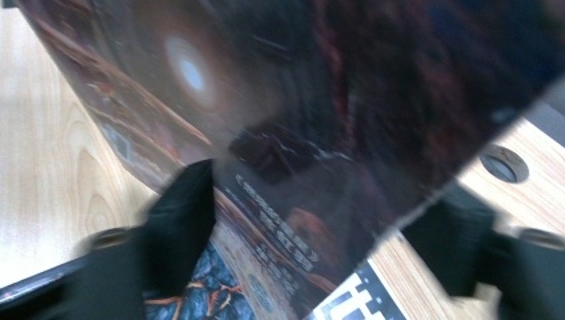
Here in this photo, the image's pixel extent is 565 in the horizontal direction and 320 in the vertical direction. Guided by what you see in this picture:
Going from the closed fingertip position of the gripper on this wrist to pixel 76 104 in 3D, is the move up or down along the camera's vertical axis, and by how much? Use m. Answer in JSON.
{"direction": "up", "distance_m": 0.067}

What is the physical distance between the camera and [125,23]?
85 millimetres

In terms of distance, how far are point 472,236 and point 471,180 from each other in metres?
0.268

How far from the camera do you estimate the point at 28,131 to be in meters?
0.292

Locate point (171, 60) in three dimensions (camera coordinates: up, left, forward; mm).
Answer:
(28, 31, 82)

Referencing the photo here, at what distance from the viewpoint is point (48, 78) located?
0.340 metres

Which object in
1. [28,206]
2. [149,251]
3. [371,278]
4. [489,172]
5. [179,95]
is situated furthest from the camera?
[489,172]

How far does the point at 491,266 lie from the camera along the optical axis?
0.219 ft

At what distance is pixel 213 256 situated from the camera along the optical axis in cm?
20.5

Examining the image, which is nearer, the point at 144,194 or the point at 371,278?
the point at 371,278

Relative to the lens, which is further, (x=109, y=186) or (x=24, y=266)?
(x=109, y=186)

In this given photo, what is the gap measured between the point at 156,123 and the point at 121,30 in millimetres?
43

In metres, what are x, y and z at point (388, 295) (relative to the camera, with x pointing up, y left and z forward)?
(-0.093, -0.073, 0.197)

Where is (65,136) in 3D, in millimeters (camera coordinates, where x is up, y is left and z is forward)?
(23, 218, 291)

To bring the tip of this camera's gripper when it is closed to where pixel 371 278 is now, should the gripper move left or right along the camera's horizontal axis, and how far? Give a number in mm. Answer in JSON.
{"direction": "right", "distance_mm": 54}

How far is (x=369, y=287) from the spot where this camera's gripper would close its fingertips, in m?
0.130

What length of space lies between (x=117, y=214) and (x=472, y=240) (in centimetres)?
25.9

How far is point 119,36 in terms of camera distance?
0.300ft

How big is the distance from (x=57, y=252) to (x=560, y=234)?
430mm

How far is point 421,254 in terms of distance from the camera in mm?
79

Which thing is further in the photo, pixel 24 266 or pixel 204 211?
pixel 24 266

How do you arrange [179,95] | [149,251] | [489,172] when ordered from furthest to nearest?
[489,172] → [179,95] → [149,251]

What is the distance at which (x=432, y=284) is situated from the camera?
0.229 meters

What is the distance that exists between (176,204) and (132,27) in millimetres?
54

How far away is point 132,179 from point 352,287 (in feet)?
0.691

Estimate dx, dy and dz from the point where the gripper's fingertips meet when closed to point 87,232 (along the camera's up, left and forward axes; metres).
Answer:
(-0.053, 0.168, 0.123)

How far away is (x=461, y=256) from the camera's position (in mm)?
69
